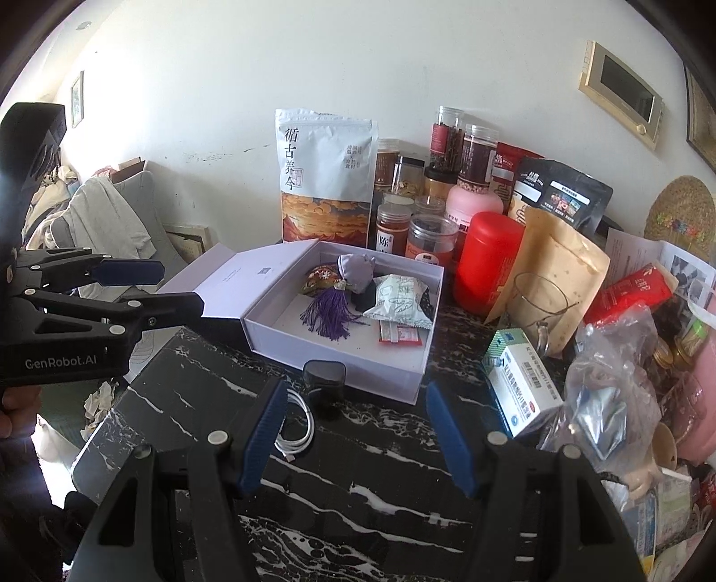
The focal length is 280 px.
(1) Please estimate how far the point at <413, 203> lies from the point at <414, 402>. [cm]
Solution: They're about 35.9 cm apart.
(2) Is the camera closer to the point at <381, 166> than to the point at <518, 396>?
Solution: No.
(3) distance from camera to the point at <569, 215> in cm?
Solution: Its depth is about 28.8 cm.
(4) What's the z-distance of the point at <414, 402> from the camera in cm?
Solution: Maybe 30.4 cm.
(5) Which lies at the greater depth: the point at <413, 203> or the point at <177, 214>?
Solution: It would be the point at <177, 214>.
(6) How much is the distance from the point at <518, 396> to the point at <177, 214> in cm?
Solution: Roughly 119.9 cm.
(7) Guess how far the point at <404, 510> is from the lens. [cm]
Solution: Its depth is about 21.2 cm.
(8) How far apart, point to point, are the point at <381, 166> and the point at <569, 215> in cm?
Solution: About 37.8 cm, straight-line.
